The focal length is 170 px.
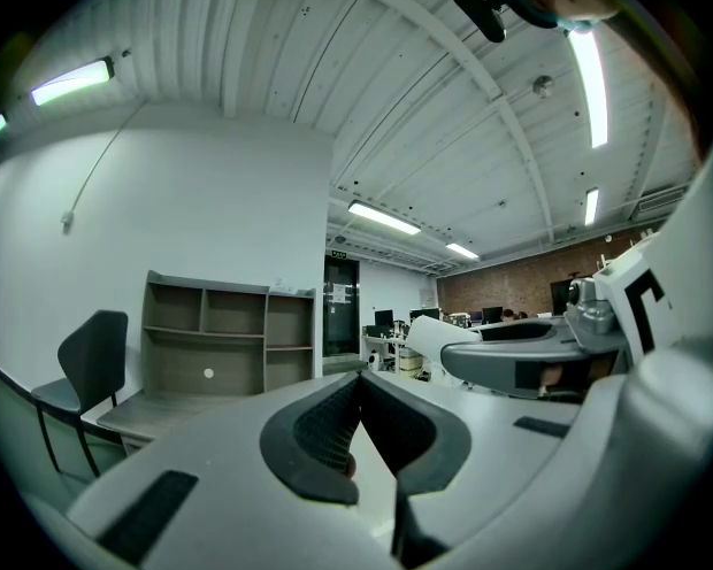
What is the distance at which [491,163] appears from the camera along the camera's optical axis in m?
1.512

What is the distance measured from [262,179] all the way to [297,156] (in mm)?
358

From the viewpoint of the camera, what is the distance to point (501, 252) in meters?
3.747

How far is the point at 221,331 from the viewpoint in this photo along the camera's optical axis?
0.699 metres

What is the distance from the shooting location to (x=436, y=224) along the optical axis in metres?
2.924

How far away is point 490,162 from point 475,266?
3.395 m

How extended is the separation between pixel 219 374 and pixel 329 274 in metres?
3.296

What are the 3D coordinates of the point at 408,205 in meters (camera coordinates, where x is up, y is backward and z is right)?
(1.219, -2.455, 0.796)

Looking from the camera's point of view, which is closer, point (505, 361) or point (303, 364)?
point (505, 361)

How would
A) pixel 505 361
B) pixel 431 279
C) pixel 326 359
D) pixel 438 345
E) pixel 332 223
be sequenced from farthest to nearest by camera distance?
pixel 431 279
pixel 326 359
pixel 332 223
pixel 438 345
pixel 505 361

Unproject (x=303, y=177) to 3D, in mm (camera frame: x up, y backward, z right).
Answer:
(750, -1067, -369)

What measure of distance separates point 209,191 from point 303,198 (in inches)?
22.37

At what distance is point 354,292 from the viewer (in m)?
4.104

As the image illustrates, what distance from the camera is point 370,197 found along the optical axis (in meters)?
2.308

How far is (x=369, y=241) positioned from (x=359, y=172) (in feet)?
5.083

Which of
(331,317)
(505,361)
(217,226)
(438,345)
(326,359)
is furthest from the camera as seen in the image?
(331,317)

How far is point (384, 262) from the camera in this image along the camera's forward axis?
4359mm

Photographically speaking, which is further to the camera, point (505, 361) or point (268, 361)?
point (268, 361)

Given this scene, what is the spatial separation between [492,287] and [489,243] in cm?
124.4

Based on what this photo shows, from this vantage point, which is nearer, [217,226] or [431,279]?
[217,226]

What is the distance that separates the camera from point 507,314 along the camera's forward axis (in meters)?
1.794

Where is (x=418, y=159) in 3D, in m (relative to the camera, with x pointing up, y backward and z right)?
(1.407, -1.637, 0.687)

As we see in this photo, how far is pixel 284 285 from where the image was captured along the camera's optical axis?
816 mm
